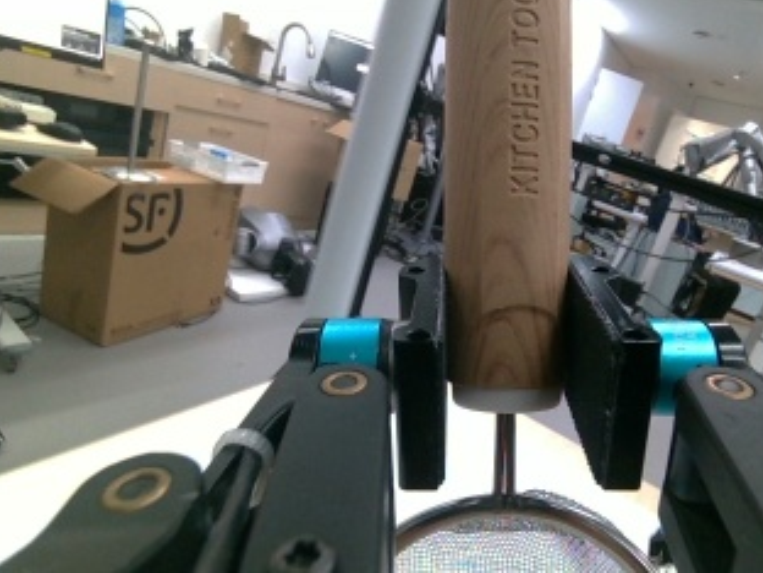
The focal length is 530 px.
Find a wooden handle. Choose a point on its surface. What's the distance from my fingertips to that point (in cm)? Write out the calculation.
Where the fingertips would meet: at (497, 314), depth ≈ 11.4 cm
Wooden handle: at (507, 28), depth ≈ 8.5 cm
Forward = object depth − fingertip depth = 8.5 − 11.4 = -2.9 cm
Right of the fingertips ≈ -0.1 cm
Down from the fingertips ≈ -4.8 cm
Straight-line distance = √(forward² + right² + down²) = √((-2.9)² + (-0.1)² + (-4.8)²) = 5.6 cm
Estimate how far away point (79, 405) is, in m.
1.403
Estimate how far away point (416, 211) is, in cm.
376.9
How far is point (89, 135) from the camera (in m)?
2.306
